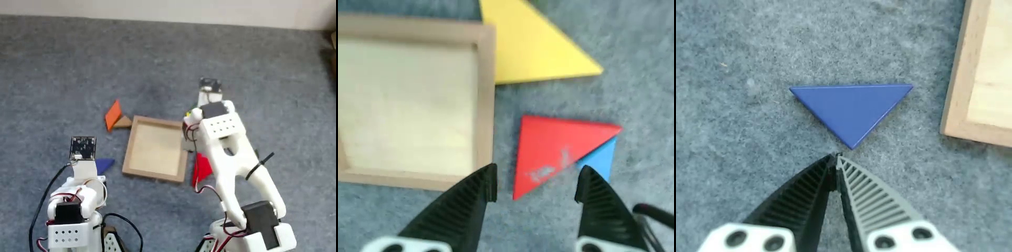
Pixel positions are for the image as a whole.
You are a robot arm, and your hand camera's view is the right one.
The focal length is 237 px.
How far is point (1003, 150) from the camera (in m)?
0.122
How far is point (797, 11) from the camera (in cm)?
13.0
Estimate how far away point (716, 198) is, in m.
0.129
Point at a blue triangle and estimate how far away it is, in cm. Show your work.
Pixel: (852, 107)
Opposite edges: (850, 85), (852, 149)
Apparent size = sqrt((852 - 850)^2 + (149 - 85)^2) = 64 px
True size ≈ 3.1 cm
Depth = focal length * true size / apparent size = 237 * 3.1 / 64 = 11.5 cm
